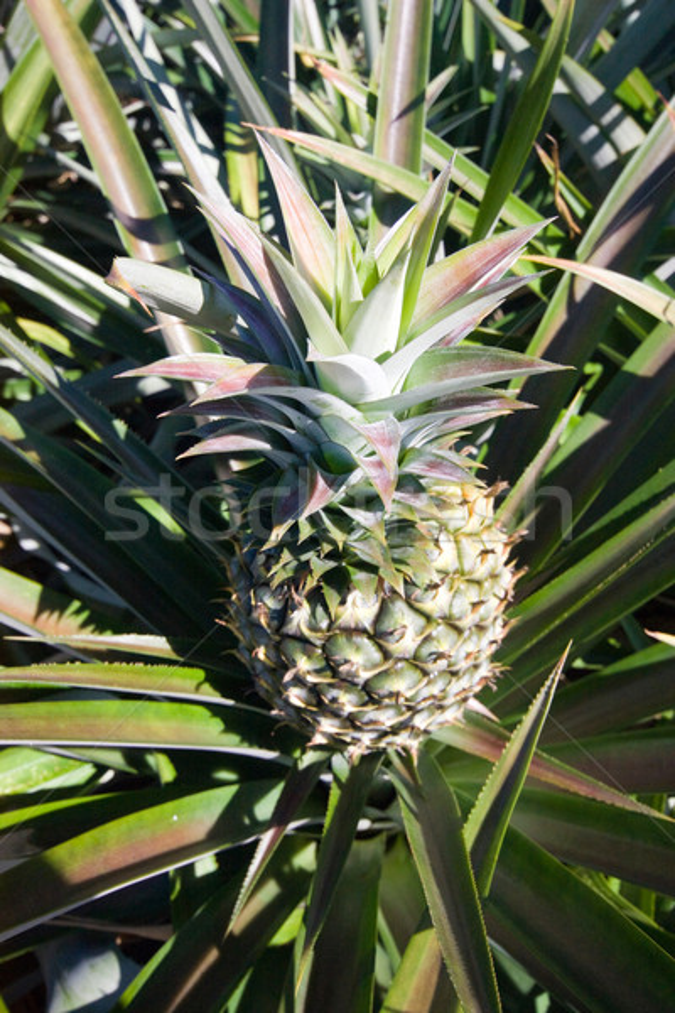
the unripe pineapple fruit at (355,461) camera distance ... 44 centimetres
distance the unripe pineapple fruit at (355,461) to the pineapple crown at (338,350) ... 5 centimetres
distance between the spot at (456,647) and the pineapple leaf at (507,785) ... 7 centimetres
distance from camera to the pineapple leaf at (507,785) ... 42 centimetres
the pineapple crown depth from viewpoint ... 42 centimetres
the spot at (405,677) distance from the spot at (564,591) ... 10 centimetres
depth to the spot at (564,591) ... 52 centimetres
